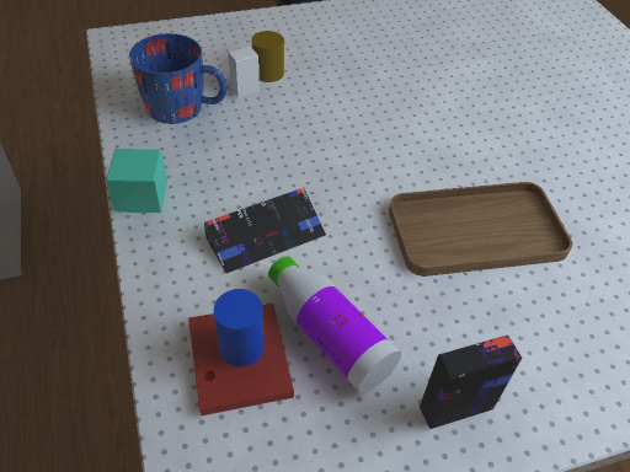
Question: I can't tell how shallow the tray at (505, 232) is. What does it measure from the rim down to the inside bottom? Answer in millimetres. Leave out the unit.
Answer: 12

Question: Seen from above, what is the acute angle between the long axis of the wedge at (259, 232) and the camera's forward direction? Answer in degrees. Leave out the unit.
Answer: 59

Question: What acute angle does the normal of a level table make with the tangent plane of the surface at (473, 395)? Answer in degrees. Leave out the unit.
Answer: 0

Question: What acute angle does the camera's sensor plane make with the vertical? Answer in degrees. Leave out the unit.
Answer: 49

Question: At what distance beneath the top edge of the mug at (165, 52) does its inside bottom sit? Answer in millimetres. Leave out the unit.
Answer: 76

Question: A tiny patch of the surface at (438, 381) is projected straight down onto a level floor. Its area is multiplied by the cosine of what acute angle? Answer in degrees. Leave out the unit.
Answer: 90

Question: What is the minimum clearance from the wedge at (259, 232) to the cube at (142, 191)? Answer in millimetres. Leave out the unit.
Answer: 66

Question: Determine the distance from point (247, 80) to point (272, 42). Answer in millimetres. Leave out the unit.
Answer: 65

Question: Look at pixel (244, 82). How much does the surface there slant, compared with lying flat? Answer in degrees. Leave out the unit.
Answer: 89

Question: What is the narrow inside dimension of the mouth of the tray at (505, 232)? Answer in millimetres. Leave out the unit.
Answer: 107

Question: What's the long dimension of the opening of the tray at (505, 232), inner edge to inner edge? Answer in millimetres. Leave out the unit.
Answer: 184

